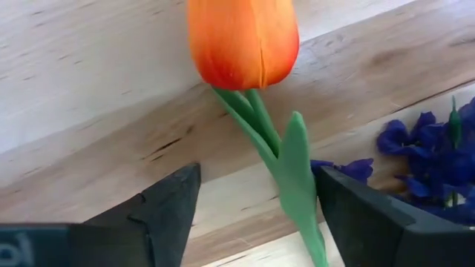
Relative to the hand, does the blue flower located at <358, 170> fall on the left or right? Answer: right
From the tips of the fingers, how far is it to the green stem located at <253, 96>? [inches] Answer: about 1.6 inches
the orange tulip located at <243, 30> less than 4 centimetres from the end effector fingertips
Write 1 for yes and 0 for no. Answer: 0
